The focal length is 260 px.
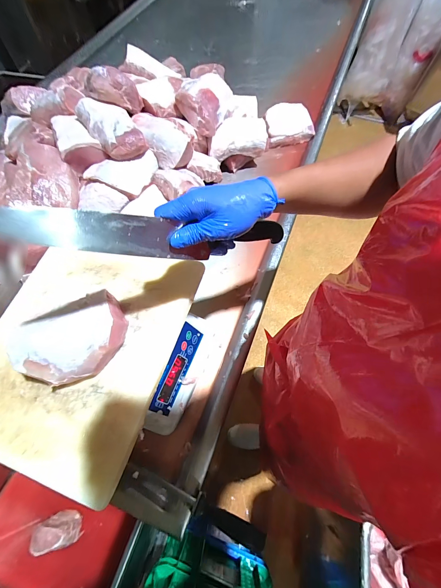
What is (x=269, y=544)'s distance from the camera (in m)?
1.130

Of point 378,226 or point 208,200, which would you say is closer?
point 378,226

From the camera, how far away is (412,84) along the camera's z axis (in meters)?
1.995

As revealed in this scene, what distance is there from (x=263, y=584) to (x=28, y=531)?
1.012 metres

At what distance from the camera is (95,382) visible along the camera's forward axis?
394 mm

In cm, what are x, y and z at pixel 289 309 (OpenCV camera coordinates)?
(40.4, 9.1, 152.6)

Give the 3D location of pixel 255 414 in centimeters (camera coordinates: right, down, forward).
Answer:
(17.1, 59.0, 127.0)

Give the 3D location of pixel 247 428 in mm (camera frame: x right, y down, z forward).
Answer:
(127, 641, 1237)

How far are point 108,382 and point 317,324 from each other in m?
0.312

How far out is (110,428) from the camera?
36.3cm

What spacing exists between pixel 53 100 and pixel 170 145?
0.350m

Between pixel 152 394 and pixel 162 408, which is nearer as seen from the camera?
pixel 152 394

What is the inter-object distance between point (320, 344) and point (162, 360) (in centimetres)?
26.1

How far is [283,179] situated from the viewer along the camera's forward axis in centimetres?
30.2

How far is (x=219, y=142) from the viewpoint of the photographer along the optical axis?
2.414 ft

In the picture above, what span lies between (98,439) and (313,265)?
1564 mm

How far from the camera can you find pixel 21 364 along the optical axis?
36.0 cm

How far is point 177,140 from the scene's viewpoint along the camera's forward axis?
24.77 inches

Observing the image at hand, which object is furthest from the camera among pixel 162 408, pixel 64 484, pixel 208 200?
pixel 162 408

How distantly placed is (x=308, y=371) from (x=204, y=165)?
26.09 inches

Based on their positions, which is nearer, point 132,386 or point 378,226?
point 378,226

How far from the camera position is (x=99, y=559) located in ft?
3.419

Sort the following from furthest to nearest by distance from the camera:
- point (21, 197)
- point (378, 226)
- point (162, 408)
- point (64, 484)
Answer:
point (21, 197)
point (162, 408)
point (64, 484)
point (378, 226)
